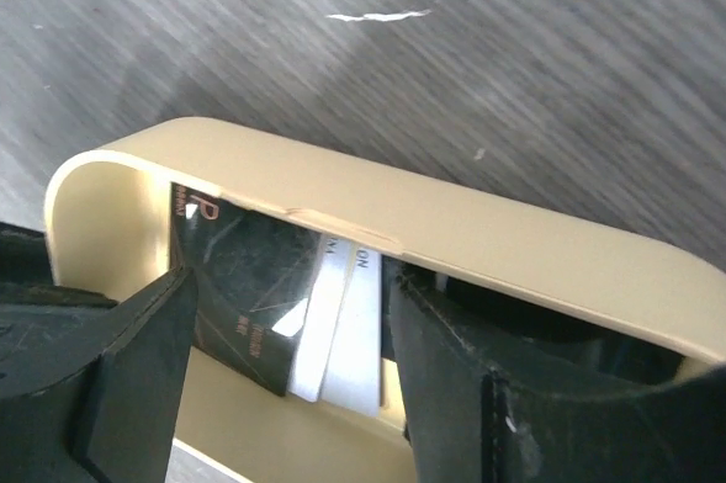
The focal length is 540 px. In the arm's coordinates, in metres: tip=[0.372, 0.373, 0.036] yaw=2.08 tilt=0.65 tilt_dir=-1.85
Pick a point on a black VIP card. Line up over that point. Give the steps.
Black VIP card: pixel (250, 253)
Spot straight below the gripper: (304, 267)
Error right in the image ≈ -0.018 m
Error up in the image ≈ 0.000 m
Image right, in the arm's axes = (cos(yaw), sin(yaw)) = (cos(2.08), sin(2.08)) = (-0.487, 0.873)
Image up, in the arm's axes = (-sin(yaw), cos(yaw)) = (-0.873, -0.487)
Move = error right × image right + error up × image up = -0.018 × (-0.487, 0.873) + 0.000 × (-0.873, -0.487) = (0.009, -0.016) m
Goal = tip + move = (0.372, 0.373) + (0.009, -0.016) = (0.381, 0.357) m
Length of the move = √(0.009² + (-0.016)²) = 0.018 m
Already lined up (within 0.02 m)? 0.018 < 0.02, so yes
